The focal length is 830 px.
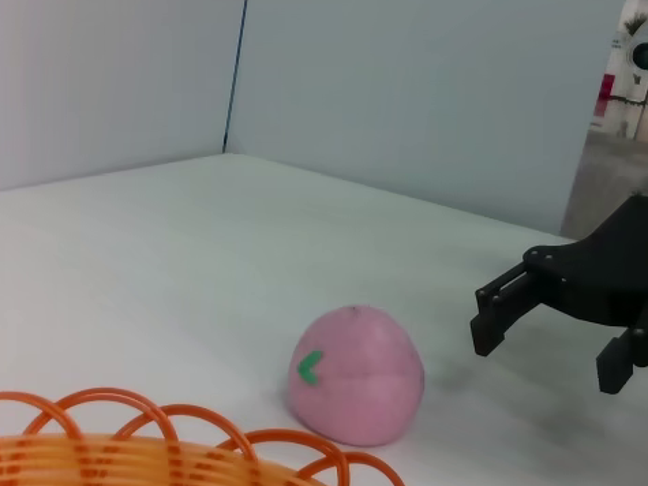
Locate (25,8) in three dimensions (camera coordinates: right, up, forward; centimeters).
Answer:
(-21.9, 17.3, 61.5)

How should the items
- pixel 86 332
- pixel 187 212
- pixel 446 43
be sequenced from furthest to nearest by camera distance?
pixel 446 43 > pixel 187 212 > pixel 86 332

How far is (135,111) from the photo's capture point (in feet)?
2.525

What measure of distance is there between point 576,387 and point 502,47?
0.449m

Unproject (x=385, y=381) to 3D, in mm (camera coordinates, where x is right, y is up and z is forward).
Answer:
(27, -61, 367)

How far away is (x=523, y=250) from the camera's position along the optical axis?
2.480ft

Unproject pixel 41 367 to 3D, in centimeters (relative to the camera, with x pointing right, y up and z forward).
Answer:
(-13.5, -6.0, 40.3)

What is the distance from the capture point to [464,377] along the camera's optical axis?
1.555ft

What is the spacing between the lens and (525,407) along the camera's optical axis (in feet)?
1.477

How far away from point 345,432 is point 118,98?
0.467 metres

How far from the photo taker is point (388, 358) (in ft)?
1.213

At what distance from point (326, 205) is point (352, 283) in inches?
8.38

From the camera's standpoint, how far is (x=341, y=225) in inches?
28.97

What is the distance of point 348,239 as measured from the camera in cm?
69.7

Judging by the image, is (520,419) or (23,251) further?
(23,251)

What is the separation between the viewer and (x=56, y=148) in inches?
27.17

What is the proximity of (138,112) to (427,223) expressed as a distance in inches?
11.49

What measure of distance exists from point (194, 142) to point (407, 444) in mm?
549

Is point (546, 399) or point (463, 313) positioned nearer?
point (546, 399)

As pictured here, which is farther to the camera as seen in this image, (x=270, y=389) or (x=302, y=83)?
(x=302, y=83)

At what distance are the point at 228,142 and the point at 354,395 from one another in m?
0.628

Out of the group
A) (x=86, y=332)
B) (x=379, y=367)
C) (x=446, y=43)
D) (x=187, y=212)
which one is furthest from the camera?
(x=446, y=43)

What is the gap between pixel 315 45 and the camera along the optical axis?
89.9 cm
